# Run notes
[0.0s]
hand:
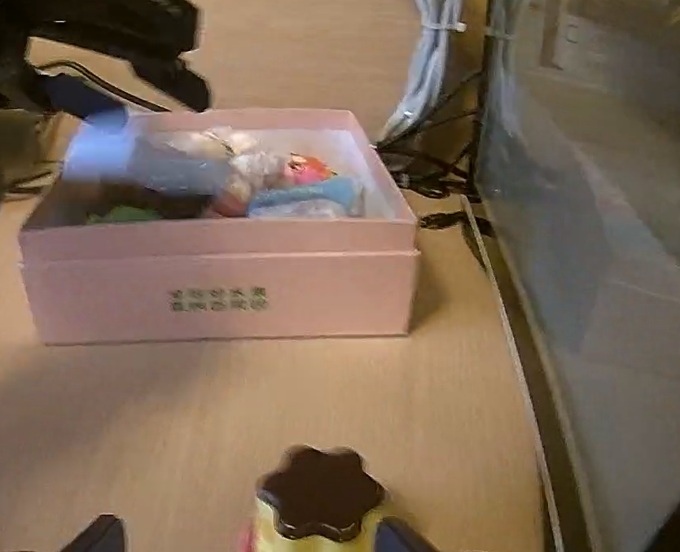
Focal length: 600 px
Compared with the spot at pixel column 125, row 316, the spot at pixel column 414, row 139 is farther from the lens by 19 centimeters.
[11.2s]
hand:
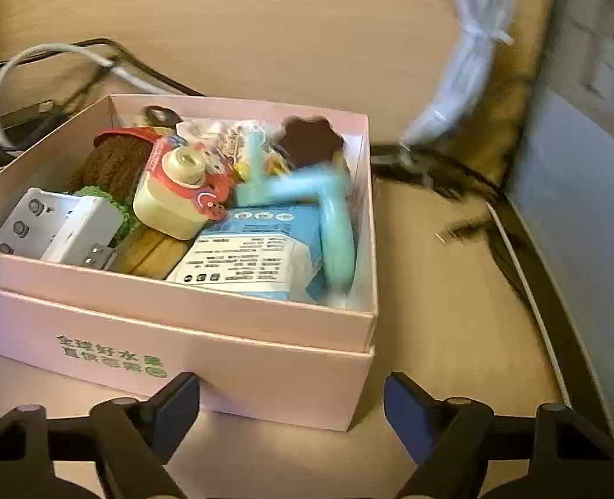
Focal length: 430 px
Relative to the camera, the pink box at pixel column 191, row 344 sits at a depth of 13 centimeters.
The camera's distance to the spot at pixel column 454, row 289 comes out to 26 centimeters.
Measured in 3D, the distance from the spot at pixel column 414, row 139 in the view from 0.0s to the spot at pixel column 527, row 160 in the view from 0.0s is 18 centimeters.
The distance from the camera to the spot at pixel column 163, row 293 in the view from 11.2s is 12 centimeters.
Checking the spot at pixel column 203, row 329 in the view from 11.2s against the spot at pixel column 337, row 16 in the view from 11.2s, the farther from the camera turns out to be the spot at pixel column 337, row 16 in the view from 11.2s.
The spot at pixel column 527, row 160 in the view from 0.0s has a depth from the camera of 32 centimeters.
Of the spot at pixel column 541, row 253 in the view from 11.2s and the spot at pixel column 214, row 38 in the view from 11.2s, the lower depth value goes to the spot at pixel column 541, row 253 in the view from 11.2s.
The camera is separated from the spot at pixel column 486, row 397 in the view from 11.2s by 19 centimeters.
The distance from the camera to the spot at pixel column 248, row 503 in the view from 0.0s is 23 centimeters.
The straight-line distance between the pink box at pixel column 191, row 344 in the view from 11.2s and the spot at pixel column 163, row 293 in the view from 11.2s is 2 centimeters.
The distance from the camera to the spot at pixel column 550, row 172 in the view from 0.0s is 28 centimeters.
